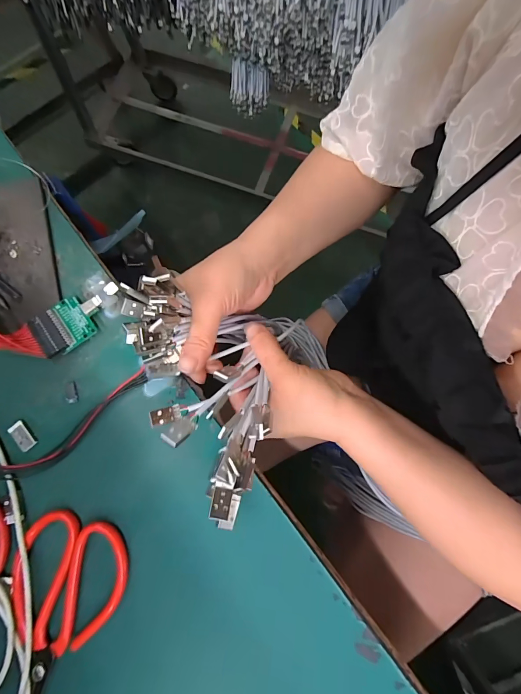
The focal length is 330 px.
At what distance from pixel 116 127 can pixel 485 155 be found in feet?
4.04

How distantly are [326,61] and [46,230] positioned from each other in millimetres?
510

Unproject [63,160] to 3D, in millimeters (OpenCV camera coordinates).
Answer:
(-785, -745, 1281)

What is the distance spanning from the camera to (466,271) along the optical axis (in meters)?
0.19

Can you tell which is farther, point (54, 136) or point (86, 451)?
point (54, 136)

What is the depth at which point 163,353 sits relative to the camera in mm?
241

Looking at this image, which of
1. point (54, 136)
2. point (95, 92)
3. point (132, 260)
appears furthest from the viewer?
point (54, 136)

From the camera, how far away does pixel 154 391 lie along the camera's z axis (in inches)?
9.82

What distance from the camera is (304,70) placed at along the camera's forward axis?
0.53 meters

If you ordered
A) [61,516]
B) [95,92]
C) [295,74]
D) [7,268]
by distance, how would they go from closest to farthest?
[61,516] < [7,268] < [295,74] < [95,92]

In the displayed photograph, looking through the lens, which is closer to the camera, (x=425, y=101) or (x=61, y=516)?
(x=425, y=101)

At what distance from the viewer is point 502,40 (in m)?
0.15

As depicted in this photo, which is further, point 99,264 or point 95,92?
point 95,92

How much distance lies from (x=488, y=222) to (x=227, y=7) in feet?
1.81

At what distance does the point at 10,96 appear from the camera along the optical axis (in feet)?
4.08

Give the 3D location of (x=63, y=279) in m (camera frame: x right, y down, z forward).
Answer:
(-0.161, -0.056, 0.268)

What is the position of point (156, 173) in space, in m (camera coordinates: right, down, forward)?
(-0.362, -0.606, 1.117)

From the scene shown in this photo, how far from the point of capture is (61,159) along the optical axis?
4.194ft

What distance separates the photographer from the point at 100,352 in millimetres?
257

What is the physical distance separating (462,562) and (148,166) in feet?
4.18

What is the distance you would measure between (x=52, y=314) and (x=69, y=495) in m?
0.14

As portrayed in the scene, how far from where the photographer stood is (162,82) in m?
1.16

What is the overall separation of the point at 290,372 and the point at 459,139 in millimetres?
173
